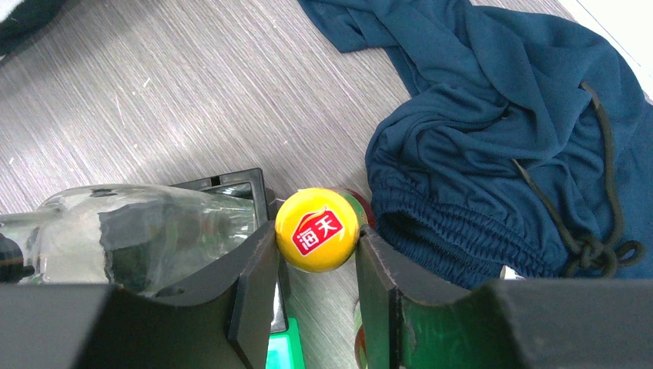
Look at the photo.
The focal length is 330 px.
(1) What is the direct line distance between the blue cloth located at <493, 63> and the yellow-capped bottle located at <323, 215> (cm)? Leave out the unit.
Solution: 23
